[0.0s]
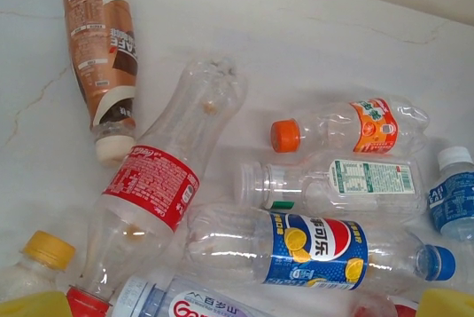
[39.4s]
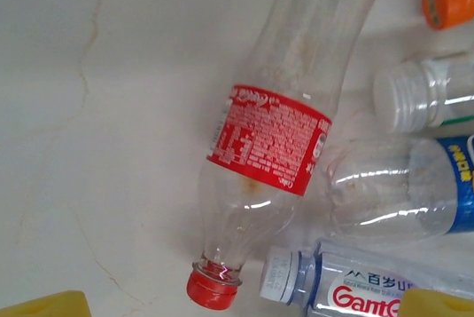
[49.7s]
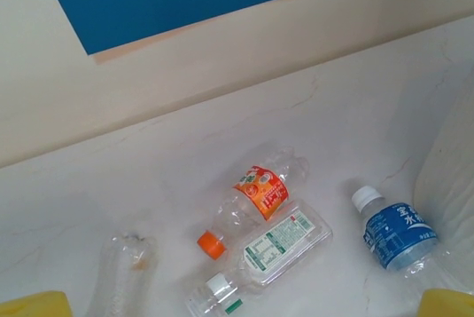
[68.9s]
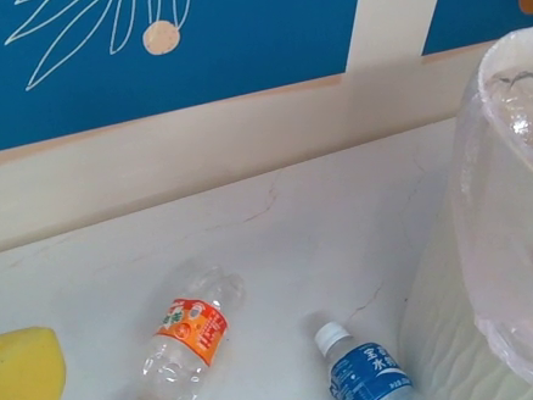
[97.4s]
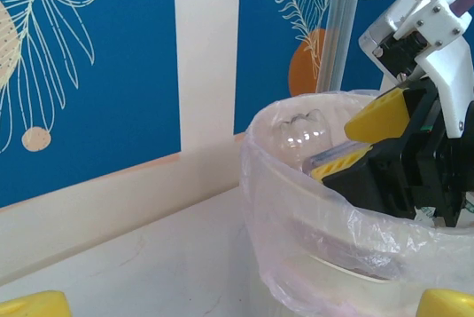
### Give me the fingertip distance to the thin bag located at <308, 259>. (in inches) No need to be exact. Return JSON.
{"value_in": 7}

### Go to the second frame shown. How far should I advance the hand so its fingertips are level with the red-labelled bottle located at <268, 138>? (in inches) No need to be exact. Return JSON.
{"value_in": 4}

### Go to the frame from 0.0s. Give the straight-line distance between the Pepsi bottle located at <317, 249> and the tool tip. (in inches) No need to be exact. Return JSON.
{"value_in": 7}

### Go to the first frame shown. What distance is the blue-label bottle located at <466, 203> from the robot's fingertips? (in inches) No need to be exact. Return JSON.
{"value_in": 12}

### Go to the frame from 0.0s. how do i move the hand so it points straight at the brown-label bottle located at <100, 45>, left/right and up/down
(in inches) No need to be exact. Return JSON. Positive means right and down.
{"right_in": -5, "down_in": -2}

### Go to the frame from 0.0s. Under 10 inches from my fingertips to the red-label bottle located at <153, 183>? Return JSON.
{"value": true}

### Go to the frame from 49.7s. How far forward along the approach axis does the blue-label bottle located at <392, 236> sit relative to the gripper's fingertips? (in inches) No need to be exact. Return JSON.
{"value_in": 9}

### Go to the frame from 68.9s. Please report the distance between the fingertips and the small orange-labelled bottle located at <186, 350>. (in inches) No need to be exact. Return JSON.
{"value_in": 14}

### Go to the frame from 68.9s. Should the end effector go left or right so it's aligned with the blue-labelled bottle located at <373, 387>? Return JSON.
{"value": "right"}

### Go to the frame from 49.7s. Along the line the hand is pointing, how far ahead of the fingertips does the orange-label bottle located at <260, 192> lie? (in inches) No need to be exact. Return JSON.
{"value_in": 11}

